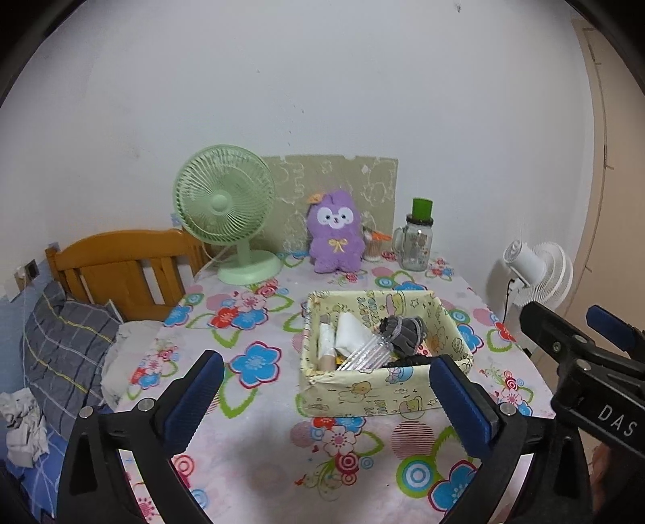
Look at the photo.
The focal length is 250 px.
If I tell you to grab whichever is farther left in the image, which do you take, the green desk fan or the green lid?
the green desk fan
To get the green desk fan sliding away from the purple plush toy, which side of it do I hit, right or left, camera view?
right
Is the right half of the image free of the green lid?
no
